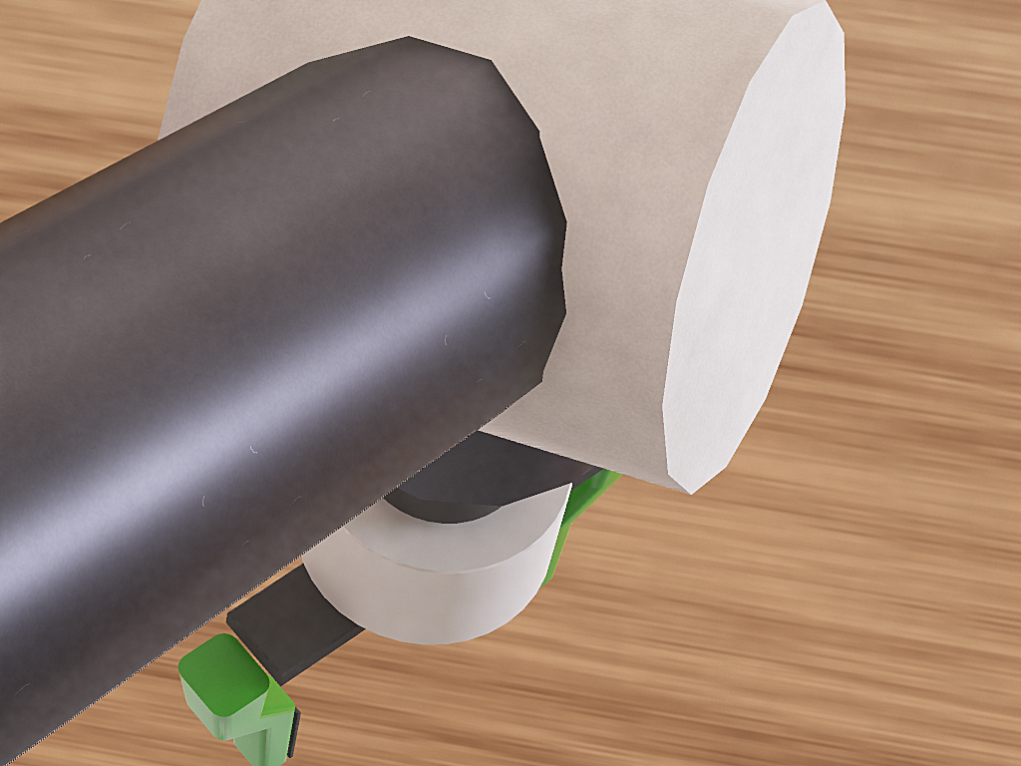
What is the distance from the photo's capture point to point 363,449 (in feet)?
2.31

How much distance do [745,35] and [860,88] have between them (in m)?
0.58

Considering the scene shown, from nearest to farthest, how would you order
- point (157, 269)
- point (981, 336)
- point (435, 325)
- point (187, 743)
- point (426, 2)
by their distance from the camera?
point (157, 269) → point (435, 325) → point (426, 2) → point (981, 336) → point (187, 743)

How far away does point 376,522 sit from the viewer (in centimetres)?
90.8

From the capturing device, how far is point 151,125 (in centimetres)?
143.0

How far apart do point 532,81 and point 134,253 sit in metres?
0.12

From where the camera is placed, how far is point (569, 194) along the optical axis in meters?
0.76

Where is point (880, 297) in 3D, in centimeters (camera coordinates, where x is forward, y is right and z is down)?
(140.5, 13.5, -3.1)

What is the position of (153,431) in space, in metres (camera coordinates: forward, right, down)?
(0.650, -0.060, 0.008)

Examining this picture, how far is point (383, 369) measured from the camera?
70.7 centimetres

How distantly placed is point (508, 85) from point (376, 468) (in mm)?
96

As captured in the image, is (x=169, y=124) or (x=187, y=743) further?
(x=187, y=743)

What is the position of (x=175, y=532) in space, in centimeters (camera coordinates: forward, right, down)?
(65.3, -5.7, 2.5)

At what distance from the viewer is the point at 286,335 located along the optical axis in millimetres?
684

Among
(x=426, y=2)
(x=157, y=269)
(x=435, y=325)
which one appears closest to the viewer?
(x=157, y=269)

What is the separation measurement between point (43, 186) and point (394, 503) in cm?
58.4

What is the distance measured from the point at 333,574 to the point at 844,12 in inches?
18.27

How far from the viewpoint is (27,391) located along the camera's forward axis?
63.4cm

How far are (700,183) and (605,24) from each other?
0.141 feet

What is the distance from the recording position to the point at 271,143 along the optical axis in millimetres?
723

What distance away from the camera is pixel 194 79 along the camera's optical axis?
0.79 metres

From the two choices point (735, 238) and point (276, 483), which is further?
point (735, 238)

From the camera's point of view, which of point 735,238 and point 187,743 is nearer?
point 735,238
